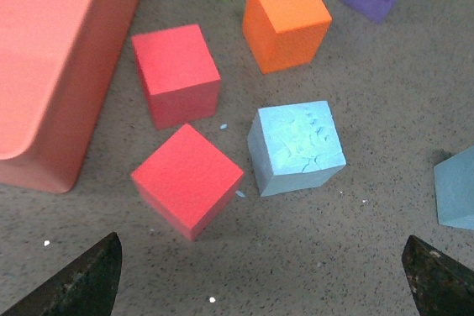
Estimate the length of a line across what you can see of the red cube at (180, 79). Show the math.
True size: about 8.0 cm
Opposite edges: (167, 29), (191, 120)
Apparent size = sqrt((191 - 167)^2 + (120 - 29)^2) = 94 px
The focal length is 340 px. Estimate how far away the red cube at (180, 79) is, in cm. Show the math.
Depth = focal length * true size / apparent size = 340 * 8.0 / 94 = 28.9 cm
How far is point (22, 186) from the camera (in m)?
0.274
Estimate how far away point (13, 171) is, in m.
0.216
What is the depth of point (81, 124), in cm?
27.1
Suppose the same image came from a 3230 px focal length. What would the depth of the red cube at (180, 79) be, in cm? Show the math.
Depth = focal length * true size / apparent size = 3230 * 8.0 / 94 = 274.9 cm
